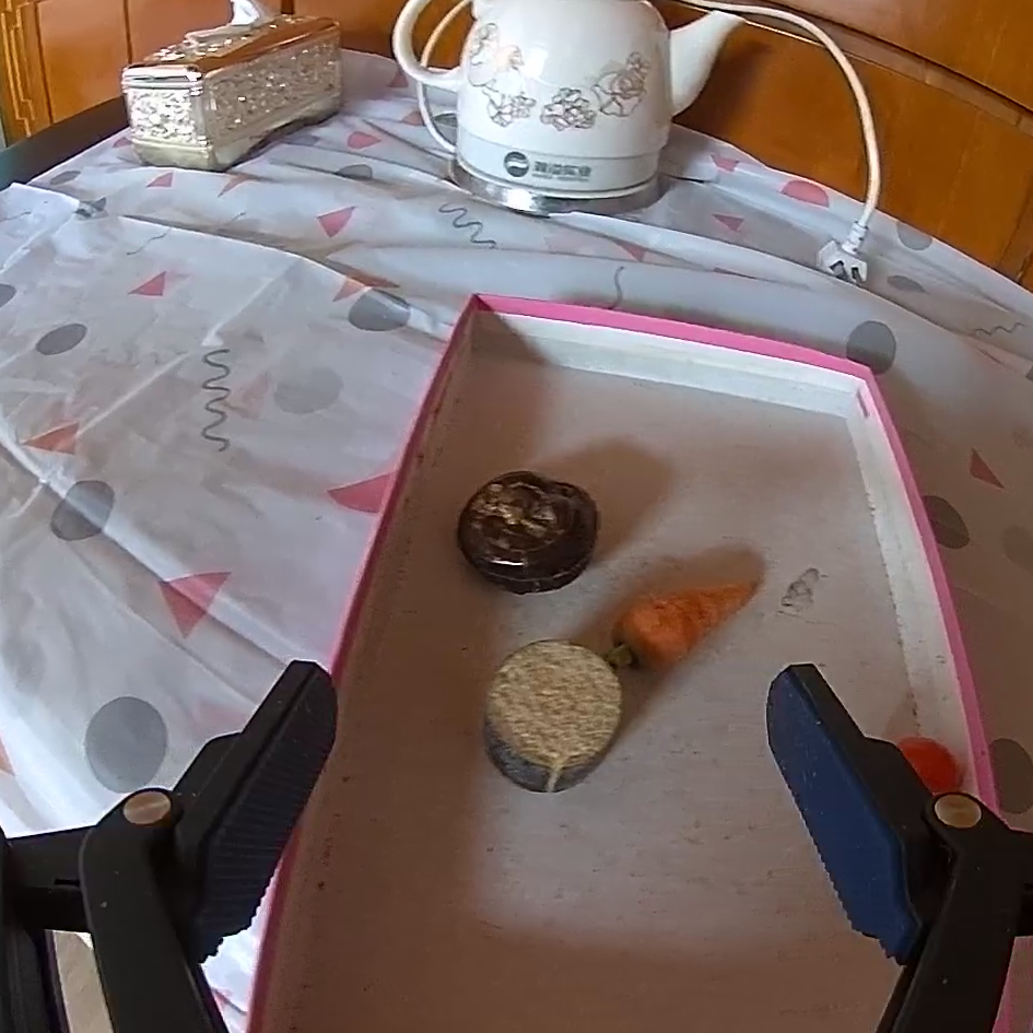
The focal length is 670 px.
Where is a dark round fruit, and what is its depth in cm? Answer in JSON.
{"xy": [528, 532], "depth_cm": 20.2}
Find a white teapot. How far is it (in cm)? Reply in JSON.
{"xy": [570, 83], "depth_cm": 34.7}
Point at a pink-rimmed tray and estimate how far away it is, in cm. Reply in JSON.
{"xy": [631, 957], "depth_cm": 14.0}
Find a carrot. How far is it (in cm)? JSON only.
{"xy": [661, 625], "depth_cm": 18.6}
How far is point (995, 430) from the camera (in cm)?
32.1
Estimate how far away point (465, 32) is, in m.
0.487
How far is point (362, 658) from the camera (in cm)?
17.9
